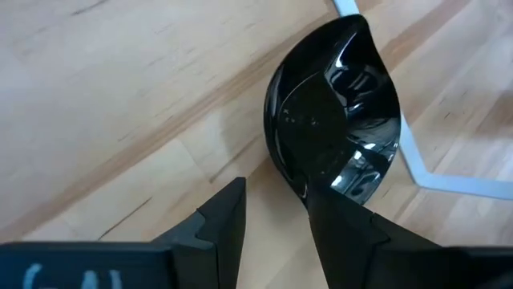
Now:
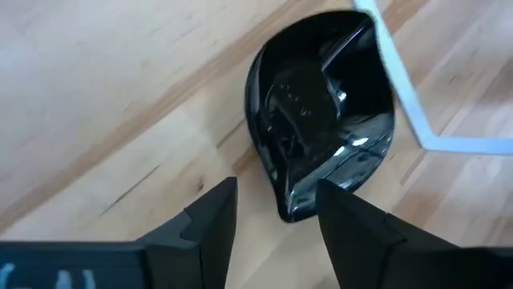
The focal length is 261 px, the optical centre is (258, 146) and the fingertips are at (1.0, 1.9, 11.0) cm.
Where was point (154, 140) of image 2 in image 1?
[147, 172]
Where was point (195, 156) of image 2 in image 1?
[188, 190]
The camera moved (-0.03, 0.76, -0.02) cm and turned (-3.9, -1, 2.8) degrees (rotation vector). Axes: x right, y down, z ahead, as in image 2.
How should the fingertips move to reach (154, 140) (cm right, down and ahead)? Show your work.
Same point in image 1: (147, 172)
Lens distortion: small
Corrected for the turn = (147, 172) rotated by (3.9, 1, -2.8) degrees = (154, 159)
Shift in y = 159 - 140 = 19 px
Pixels from centre = 159 - 146 = 13 px
Depth = (focal length * move down - pixels from centre * move ahead) / shift = (261 * 0.76 - 13 * (-0.02)) / 19 = (198.36 - (-0.26)) / 19 = 198.62 / 19 = 10.5 cm
Right of the camera = (x - centre x) * depth / focal length = (154 - 258) * 10.5 / 261 = -4.2 cm
Down from the camera = (y - centre y) * depth / focal length = (140 - 146) * 10.5 / 261 = -0.2 cm
Offset = (right, down, depth) - fingertips = (-4.2, -0.2, 10.5) - (1.0, 1.9, 11.0) = (-5.2, -2.1, -0.5) cm
Would closing now pinch that exact spot? no
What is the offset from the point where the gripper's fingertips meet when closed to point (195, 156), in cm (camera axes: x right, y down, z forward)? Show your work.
Same point in image 1: (188, 190)
Lens distortion: small
Corrected for the turn = (188, 190) rotated by (3.9, 1, -2.8) degrees = (195, 175)
Shift in y = 175 - 156 = 19 px
Pixels from centre = 175 - 146 = 29 px
Depth = (focal length * move down - pixels from centre * move ahead) / shift = (261 * 0.76 - 29 * (-0.02)) / 19 = (198.36 - (-0.58)) / 19 = 198.94 / 19 = 10.5 cm
Right of the camera = (x - centre x) * depth / focal length = (195 - 258) * 10.5 / 261 = -2.5 cm
Down from the camera = (y - centre y) * depth / focal length = (156 - 146) * 10.5 / 261 = 0.4 cm
Offset = (right, down, depth) - fingertips = (-2.5, 0.4, 10.5) - (1.0, 1.9, 11.0) = (-3.5, -1.5, -0.5) cm
Would closing now pinch that exact spot? maybe
